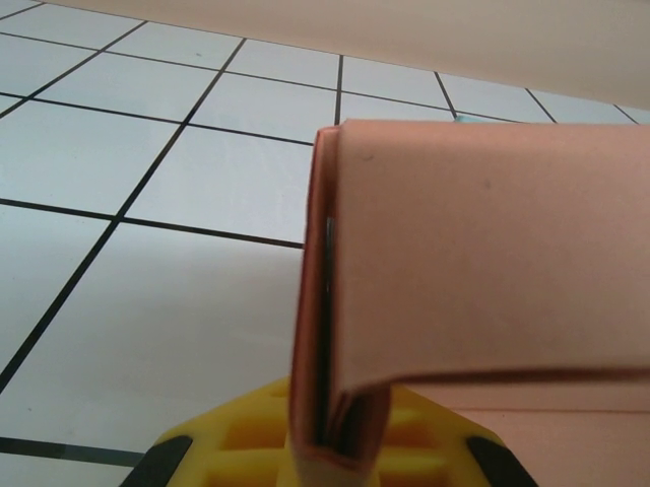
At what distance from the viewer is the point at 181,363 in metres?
0.138

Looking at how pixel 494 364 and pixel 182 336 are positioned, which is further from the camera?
pixel 182 336

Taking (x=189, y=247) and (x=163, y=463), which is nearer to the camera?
(x=163, y=463)

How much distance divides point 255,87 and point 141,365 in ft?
0.815

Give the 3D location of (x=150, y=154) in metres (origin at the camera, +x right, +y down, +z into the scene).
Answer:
(-0.098, -0.052, 0.228)

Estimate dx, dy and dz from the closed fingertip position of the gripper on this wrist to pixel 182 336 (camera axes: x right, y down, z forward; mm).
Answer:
(-53, -1, 52)

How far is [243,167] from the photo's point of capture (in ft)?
0.764

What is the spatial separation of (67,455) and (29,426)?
0.050ft

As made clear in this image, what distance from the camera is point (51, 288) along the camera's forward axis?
15.2 cm

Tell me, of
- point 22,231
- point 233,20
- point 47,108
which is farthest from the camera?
point 233,20

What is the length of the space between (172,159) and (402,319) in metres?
0.220

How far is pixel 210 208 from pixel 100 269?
0.059 meters

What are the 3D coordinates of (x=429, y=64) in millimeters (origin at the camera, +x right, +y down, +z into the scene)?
(116, -198, 436)

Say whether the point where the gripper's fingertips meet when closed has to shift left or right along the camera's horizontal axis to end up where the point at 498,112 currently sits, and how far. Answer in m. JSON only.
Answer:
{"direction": "right", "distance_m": 0.157}

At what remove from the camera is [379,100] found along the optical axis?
337 millimetres

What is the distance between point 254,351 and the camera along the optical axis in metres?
0.146

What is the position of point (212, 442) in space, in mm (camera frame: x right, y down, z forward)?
(-17, 30, 62)

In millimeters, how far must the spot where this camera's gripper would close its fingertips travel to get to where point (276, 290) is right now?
79

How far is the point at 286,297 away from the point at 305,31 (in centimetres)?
36.5

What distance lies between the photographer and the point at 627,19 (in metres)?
0.409

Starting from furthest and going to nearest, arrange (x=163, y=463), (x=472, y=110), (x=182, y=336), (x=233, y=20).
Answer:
(x=233, y=20), (x=472, y=110), (x=182, y=336), (x=163, y=463)

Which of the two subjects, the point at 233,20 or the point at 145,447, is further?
the point at 233,20

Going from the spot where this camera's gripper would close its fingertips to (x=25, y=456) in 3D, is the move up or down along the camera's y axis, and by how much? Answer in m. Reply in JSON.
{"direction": "down", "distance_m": 0.024}

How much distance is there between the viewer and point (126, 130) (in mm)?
244

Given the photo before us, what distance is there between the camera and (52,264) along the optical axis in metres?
0.161

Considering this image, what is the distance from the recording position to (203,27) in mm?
417

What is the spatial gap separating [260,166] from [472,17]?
0.326 metres
